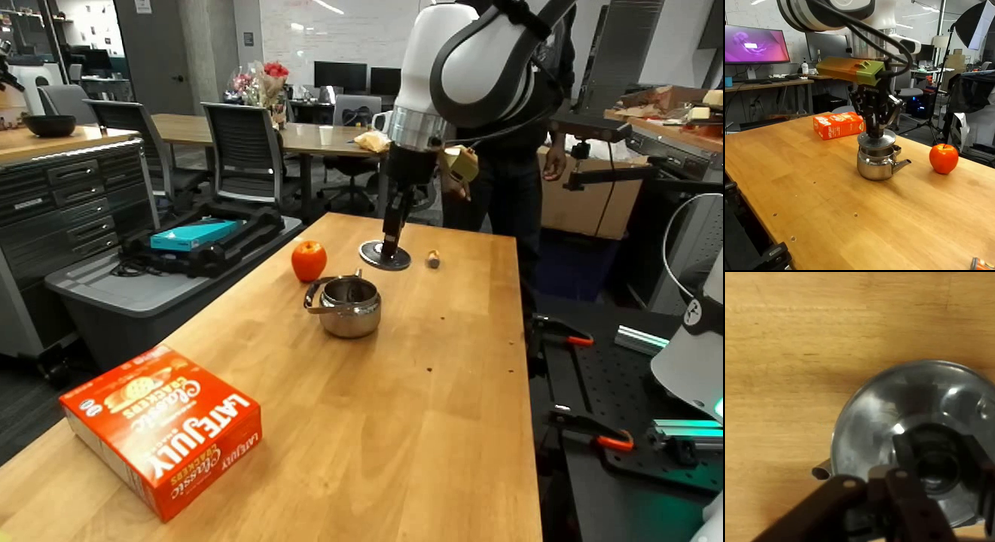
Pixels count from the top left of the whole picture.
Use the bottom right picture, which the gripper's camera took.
the lid seen at (869, 433) depth estimate ... 6.7 in
viewer distance to the spot at (934, 514) ... 3.7 in
viewer distance to the spot at (852, 374) ... 12.1 in
the spot at (933, 341) depth from viewpoint ... 11.6 in
real distance the spot at (761, 490) to the spot at (933, 341) ... 8.8 in
viewer distance to the spot at (761, 490) ... 14.3 in
which nearer the spot at (908, 388) vs the spot at (814, 299) ... The spot at (908, 388)
